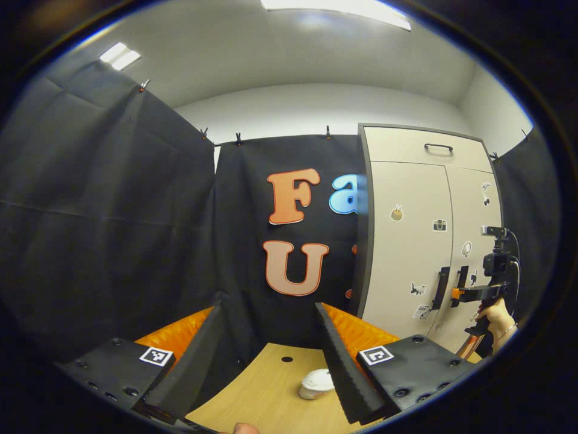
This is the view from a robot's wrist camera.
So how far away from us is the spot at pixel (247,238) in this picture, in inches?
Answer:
43.4 in
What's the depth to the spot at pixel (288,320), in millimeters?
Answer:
1007 mm
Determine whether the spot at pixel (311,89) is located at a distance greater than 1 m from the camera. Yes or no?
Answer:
yes
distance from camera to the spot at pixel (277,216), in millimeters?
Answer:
1066 mm
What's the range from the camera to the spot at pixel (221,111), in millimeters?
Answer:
1843 mm
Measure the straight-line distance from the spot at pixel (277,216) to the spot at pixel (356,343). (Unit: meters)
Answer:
0.989 m
